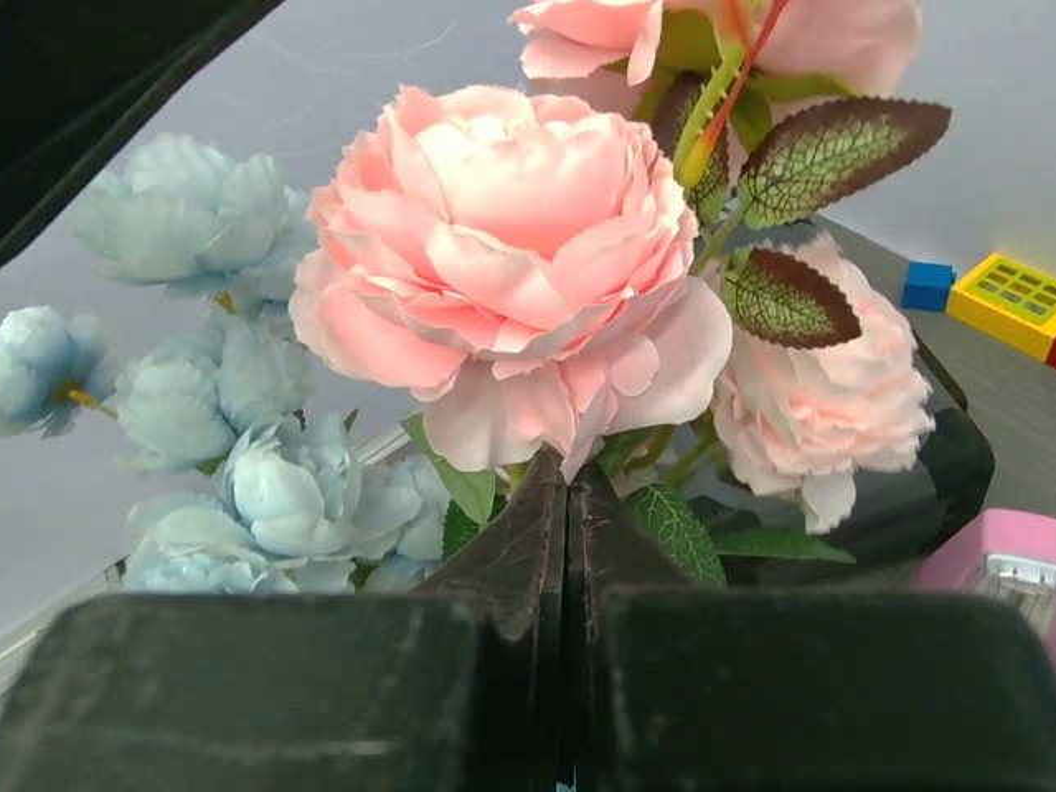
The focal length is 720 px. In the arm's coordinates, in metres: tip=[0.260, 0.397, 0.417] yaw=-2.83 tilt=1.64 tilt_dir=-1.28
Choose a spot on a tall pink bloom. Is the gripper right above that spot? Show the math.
Tall pink bloom: at (499, 296)
Spot straight below the gripper: (568, 478)
Error right in the image ≈ 0.001 m
Error up in the image ≈ -0.003 m
Image right, in the arm's axes = (cos(yaw), sin(yaw)) = (cos(-2.83), sin(-2.83)) = (-0.952, -0.307)
Image up, in the arm's axes = (-sin(yaw), cos(yaw)) = (0.307, -0.952)
Move = error right × image right + error up × image up = 0.001 × (-0.952, -0.307) + (-0.003) × (0.307, -0.952) = (-0.002, 0.003) m
Goal = tip + move = (0.260, 0.397) + (-0.002, 0.003) = (0.258, 0.400) m
Distance to move = √((-0.002)² + 0.003²) = 0.004 m
Lined up (within 0.02 m)? 0.004 < 0.02, so yes
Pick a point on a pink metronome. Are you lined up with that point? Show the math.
Pink metronome: at (1008, 560)
Spot straight below the gripper: (568, 478)
Error right in the image ≈ 0.157 m
Error up in the image ≈ 0.077 m, after correcting for the viewing angle (in raw pixels, the point is below the landing spot)
Image right, in the arm's axes = (cos(yaw), sin(yaw)) = (cos(-2.83), sin(-2.83)) = (-0.952, -0.307)
Image up, in the arm's axes = (-sin(yaw), cos(yaw)) = (0.307, -0.952)
Move = error right × image right + error up × image up = 0.157 × (-0.952, -0.307) + 0.077 × (0.307, -0.952) = (-0.126, -0.122) m
Goal = tip + move = (0.260, 0.397) + (-0.126, -0.122) = (0.134, 0.275) m
Distance to move = √((-0.126)² + (-0.122)²) = 0.175 m
Lined up (within 0.02 m)? 0.175 ≥ 0.02, so no
